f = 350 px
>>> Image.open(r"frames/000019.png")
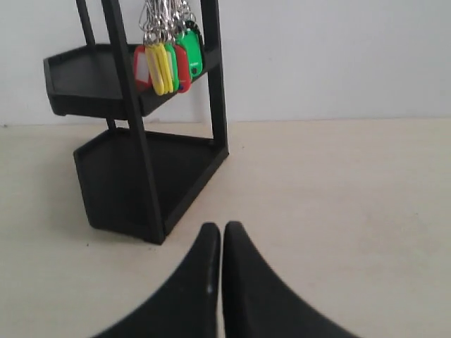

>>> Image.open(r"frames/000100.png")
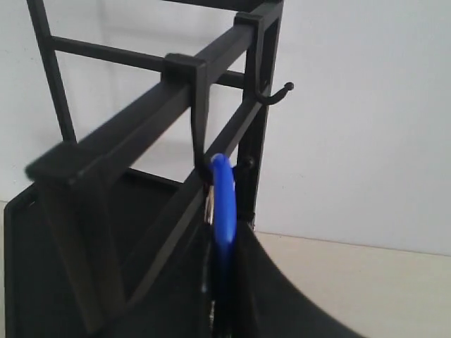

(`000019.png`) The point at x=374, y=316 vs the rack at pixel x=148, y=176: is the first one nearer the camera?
Yes
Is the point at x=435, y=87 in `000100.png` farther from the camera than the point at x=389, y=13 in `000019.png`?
No
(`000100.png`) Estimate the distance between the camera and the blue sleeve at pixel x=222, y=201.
Approx. 105 mm
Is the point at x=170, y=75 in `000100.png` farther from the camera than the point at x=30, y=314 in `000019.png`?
No
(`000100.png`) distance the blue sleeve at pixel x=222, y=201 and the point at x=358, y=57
Approx. 352 mm
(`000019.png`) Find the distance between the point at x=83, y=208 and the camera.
Approx. 480 mm
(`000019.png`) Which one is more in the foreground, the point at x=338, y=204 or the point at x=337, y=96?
The point at x=338, y=204
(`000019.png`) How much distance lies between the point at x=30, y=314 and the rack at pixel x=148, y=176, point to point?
Approx. 170 mm
